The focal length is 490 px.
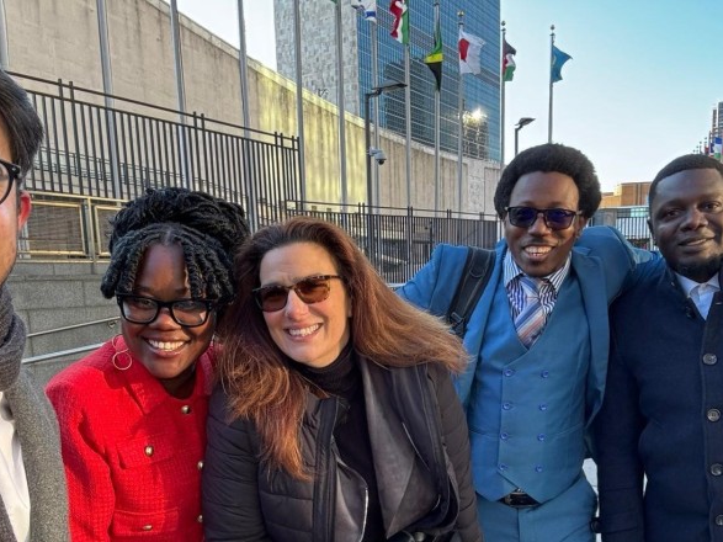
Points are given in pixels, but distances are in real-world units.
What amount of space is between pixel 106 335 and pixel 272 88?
15.9 m

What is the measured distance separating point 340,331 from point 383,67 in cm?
2193

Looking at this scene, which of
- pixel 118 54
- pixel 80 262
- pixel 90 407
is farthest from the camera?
pixel 118 54

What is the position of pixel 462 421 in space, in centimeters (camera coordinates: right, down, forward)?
(37, 56, 180)

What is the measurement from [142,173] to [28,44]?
6173 mm

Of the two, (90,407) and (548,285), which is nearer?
(90,407)

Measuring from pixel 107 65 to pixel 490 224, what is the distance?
11939mm

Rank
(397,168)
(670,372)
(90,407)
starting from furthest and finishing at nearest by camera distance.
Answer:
(397,168), (670,372), (90,407)

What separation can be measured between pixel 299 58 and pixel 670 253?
560 inches

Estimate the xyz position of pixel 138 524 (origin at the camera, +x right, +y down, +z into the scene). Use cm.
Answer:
(-69, 78, 151)

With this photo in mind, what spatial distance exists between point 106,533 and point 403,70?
73.9 ft

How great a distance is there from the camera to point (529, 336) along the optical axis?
201 centimetres

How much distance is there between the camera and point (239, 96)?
59.3ft

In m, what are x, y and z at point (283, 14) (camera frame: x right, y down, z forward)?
(-3.46, -11.43, 21.77)

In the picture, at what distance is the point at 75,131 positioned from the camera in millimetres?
6623

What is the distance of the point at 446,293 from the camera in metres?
2.20

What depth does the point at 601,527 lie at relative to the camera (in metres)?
1.93

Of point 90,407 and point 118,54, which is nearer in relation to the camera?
point 90,407

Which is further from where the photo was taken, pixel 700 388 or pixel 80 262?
pixel 80 262

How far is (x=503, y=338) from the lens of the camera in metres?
2.00

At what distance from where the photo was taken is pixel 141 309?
157 cm

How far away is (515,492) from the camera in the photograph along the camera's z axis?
197 cm

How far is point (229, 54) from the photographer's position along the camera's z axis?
57.6ft
